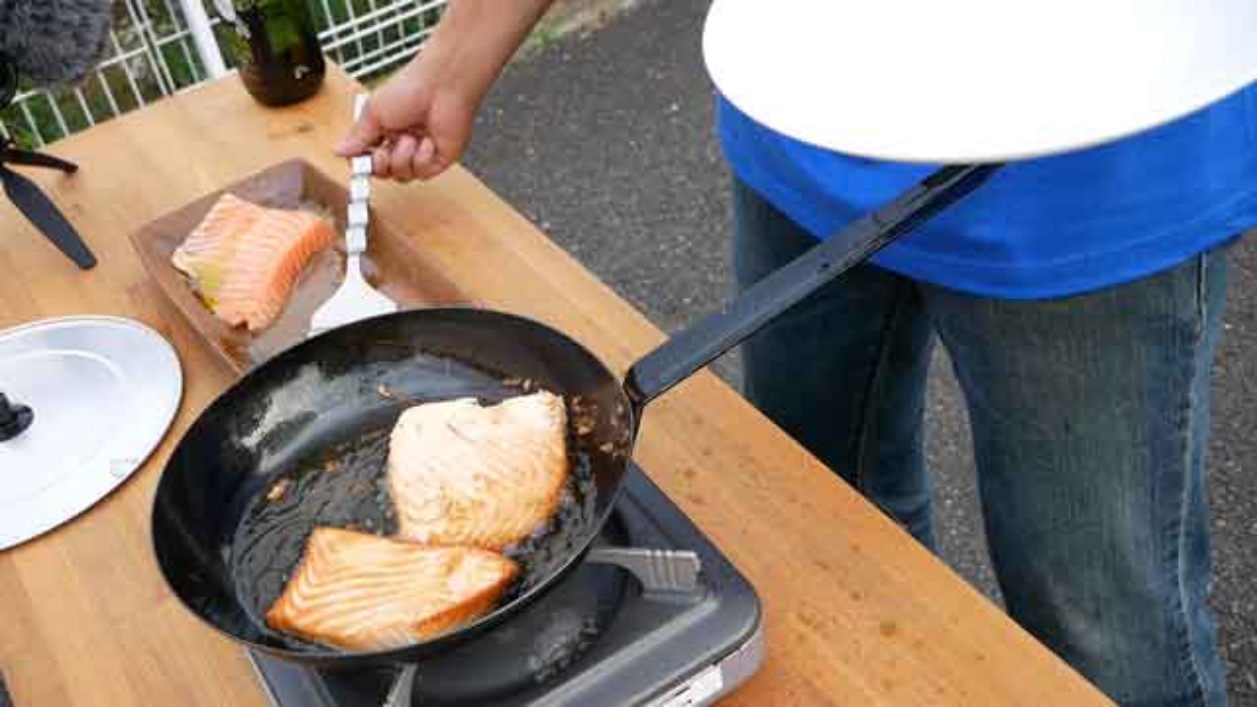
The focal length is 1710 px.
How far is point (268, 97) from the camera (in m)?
1.235
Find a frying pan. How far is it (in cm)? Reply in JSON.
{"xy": [437, 366], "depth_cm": 90.1}
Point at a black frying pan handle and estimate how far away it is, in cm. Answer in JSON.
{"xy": [798, 283], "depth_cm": 76.5}
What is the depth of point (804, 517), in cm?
88.7
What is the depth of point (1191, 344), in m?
0.878
